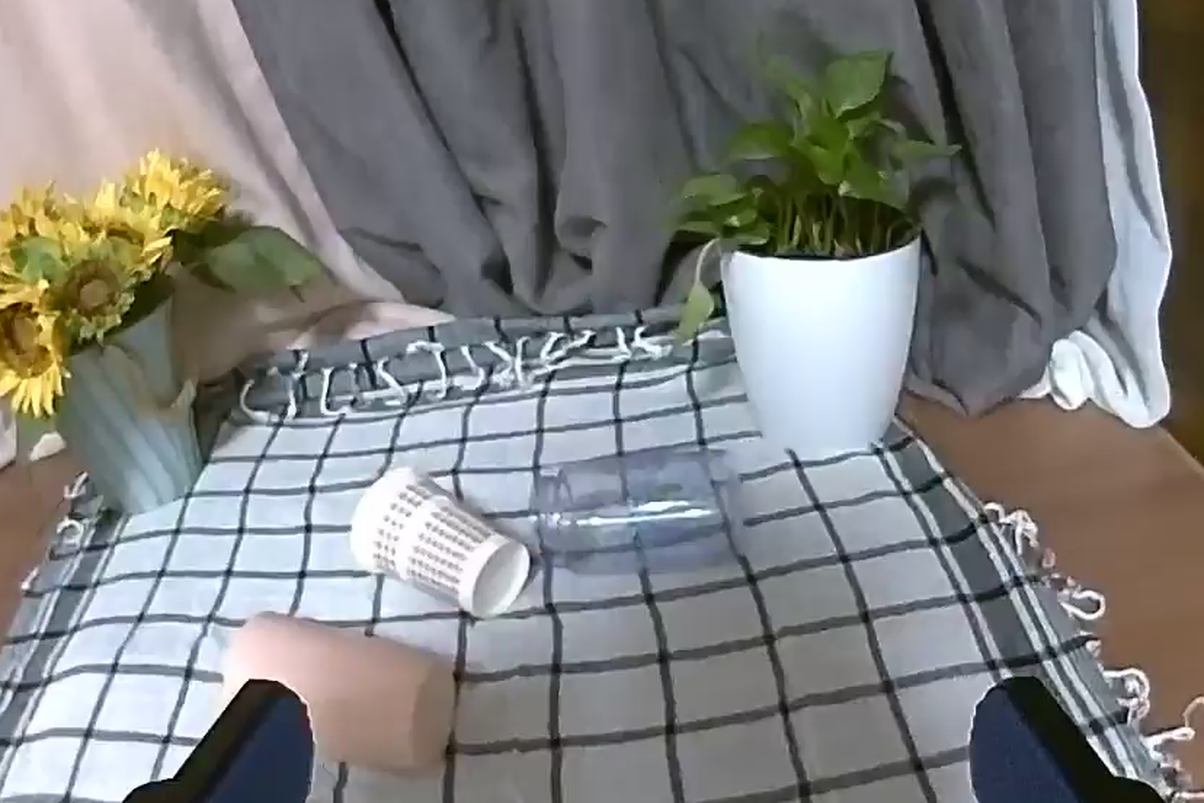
### In which horizontal direction must the houndstooth paper cup be translated to be centred in the frame?
Right.

### hey, quick one: which side does the white plant pot at [816, 330] need to scoot toward to be centred horizontally in the picture?
Left.

### if the fingers only open to 20 cm, is the white plant pot at [816, 330] narrow enough for them? True or false?
True.

### Considering the gripper fingers open to 3.1 cm, is the houndstooth paper cup too wide to fit between them? True or false?
True.

### Vertical direction only, in the image: which way is the houndstooth paper cup from the white plant pot at [816, 330], up or down?
Down.

